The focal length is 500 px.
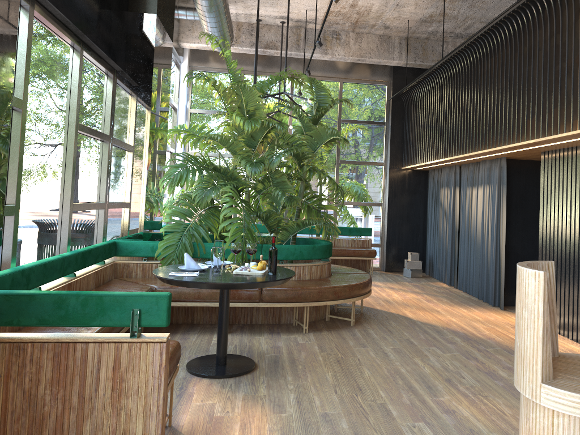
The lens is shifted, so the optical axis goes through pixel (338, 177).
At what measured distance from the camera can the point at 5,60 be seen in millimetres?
2341

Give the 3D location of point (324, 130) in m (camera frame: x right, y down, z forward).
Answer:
(-0.16, -0.56, 6.01)

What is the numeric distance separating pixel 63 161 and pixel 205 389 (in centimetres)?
223

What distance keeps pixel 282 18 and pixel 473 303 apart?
5580 millimetres

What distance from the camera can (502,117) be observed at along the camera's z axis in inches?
235

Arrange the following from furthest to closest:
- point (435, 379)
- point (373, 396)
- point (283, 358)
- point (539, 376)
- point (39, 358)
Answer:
point (283, 358)
point (435, 379)
point (373, 396)
point (39, 358)
point (539, 376)

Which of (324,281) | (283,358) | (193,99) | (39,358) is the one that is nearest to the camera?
(39,358)

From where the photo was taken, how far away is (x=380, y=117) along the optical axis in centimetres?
1014

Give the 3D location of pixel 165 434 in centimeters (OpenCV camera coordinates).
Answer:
(-96, 144, 282)

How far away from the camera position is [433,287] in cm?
822

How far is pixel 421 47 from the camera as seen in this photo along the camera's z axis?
9412 mm

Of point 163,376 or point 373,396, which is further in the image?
point 373,396

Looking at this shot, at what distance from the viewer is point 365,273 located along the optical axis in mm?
6206

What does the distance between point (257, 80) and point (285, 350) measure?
644 cm

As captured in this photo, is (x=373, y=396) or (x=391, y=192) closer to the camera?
(x=373, y=396)

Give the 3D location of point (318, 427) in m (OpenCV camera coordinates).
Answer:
(-0.12, 1.48, 2.97)

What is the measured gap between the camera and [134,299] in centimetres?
248

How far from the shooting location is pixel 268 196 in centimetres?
584

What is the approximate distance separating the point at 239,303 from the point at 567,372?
3.47m

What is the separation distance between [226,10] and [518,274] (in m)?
5.27

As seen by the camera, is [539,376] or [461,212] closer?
[539,376]

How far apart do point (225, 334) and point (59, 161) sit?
197cm

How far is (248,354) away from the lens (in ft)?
14.1
